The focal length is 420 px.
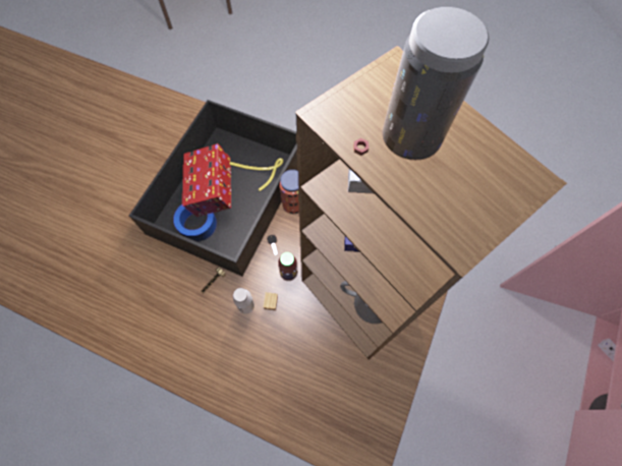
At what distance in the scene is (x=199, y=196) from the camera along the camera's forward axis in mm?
1043

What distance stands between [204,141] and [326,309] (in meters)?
0.614

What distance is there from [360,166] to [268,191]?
2.502 feet

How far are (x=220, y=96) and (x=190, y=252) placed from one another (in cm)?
149.2

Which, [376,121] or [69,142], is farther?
[69,142]

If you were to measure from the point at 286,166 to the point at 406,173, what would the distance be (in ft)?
2.204

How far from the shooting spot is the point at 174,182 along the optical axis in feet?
3.850

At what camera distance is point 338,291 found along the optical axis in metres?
0.911

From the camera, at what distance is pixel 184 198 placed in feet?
3.461

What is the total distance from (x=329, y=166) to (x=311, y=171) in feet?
0.144

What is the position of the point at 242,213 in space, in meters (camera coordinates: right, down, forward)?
(-0.191, -0.056, 1.171)

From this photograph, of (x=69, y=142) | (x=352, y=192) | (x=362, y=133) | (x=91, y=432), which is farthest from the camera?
(x=91, y=432)

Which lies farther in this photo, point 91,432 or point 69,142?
point 91,432

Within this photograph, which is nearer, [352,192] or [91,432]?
[352,192]

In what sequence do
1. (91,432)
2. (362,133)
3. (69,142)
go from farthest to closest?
(91,432)
(69,142)
(362,133)

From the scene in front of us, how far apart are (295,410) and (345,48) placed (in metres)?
2.152

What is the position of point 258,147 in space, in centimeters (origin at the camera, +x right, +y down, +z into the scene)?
(-16.0, -25.9, 125.9)

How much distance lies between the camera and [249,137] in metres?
1.257

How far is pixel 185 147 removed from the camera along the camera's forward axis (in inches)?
45.52

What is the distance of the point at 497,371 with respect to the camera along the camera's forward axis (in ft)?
5.818

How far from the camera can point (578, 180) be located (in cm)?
214.5

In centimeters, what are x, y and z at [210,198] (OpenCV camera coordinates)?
(-24.9, -8.5, 103.3)

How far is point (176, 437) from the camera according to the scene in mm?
1660
